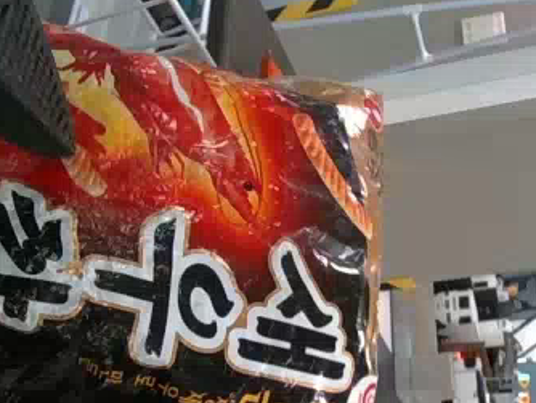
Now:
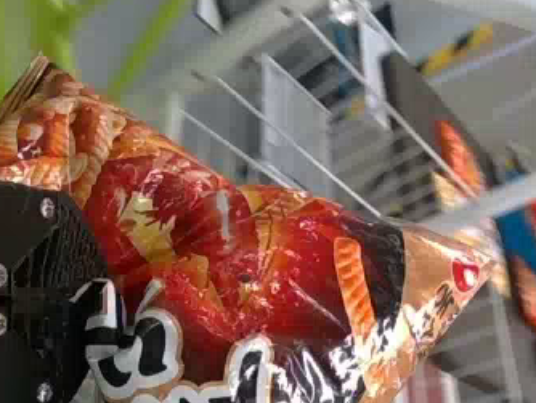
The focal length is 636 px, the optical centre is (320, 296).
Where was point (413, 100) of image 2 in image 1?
[248, 24]
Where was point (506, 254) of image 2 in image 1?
hidden
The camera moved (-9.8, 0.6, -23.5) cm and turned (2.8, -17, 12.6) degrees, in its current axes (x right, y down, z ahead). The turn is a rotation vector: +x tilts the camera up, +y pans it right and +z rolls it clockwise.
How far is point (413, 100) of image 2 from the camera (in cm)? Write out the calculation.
Same point in image 1: (248, 24)
Lens distortion: small
With the camera's turn undone = (248, 24) rotated by (-2.8, 17, -12.6) degrees = (383, 62)
Disparity in y = 62 - 100 = -38 px
Pixels from centre = 62 - 296 = -234 px
Depth = (focal length * move down - pixels from centre * move ahead) / disparity = (636 * 0.6 - (-234) * (-23.5)) / (-38) = (381.6 - 5499) / (-38) = -5117.4 / (-38) = 134.7 cm
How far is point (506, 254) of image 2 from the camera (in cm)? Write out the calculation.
Same point in image 1: hidden, so can't triangulate
Depth by eye ~ 140.1 cm
